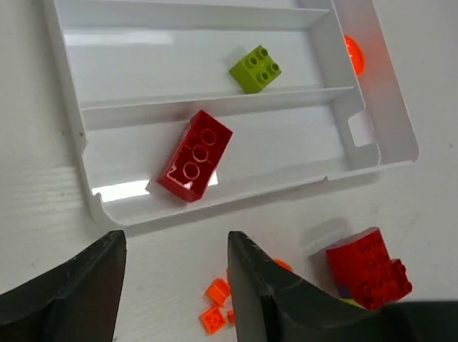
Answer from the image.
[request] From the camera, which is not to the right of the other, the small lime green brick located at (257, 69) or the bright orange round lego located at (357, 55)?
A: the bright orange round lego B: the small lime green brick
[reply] B
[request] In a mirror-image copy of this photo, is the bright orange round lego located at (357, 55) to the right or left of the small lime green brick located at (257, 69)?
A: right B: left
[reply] B
